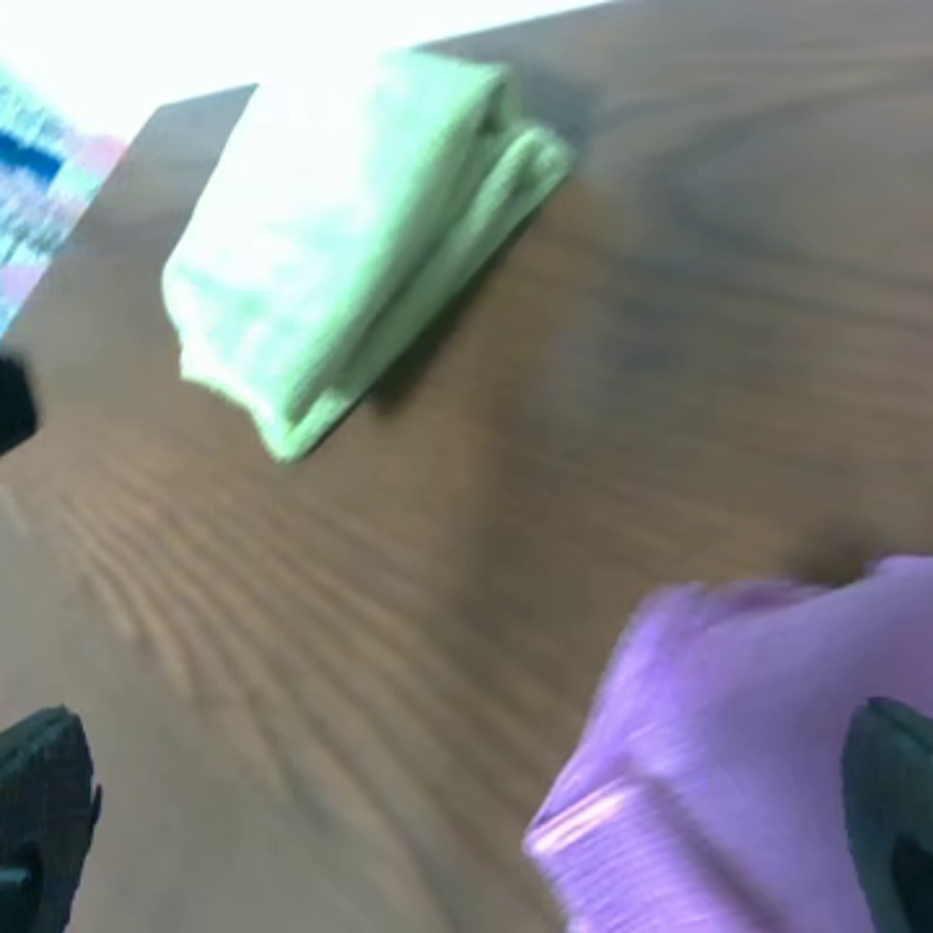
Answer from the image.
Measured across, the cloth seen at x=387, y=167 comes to 16.6cm.
